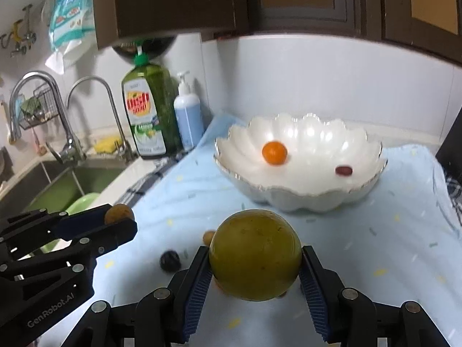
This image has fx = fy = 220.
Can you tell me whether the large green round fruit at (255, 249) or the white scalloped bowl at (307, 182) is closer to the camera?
Pretty sure it's the large green round fruit.
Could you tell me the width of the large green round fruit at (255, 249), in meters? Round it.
0.04 meters or so.
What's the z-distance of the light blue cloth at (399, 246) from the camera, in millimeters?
Around 249 millimeters.
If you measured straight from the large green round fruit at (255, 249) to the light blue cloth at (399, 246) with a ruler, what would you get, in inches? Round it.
That's roughly 10 inches.
